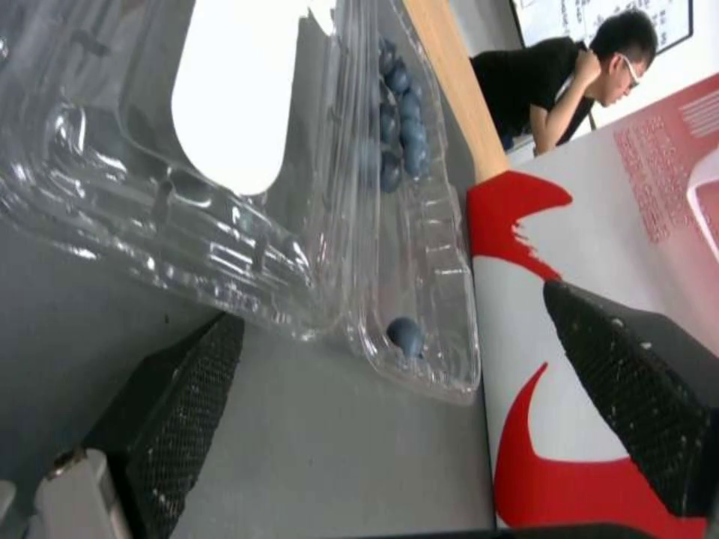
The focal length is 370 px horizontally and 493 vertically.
[request] Distance from camera to the point at column 553, row 39 minus distance to the point at column 549, row 261: what is it? Reply in plain English.
[reply] It's 1.238 meters deeper.
[request] Distance from camera to the point at column 525, row 516 minus distance to the point at column 220, row 355: what is it? Reply in plain English.
[reply] It's 0.157 meters deeper.
[request] Distance from camera to the point at column 482, row 216 minus distance to the point at column 666, row 133: what is it? Reply in plain English.
[reply] It's 0.081 meters deeper.
[request] How far from the point at column 220, row 355 is the point at column 482, row 216? Reply in plain English.
[reply] I'd say 0.325 meters.
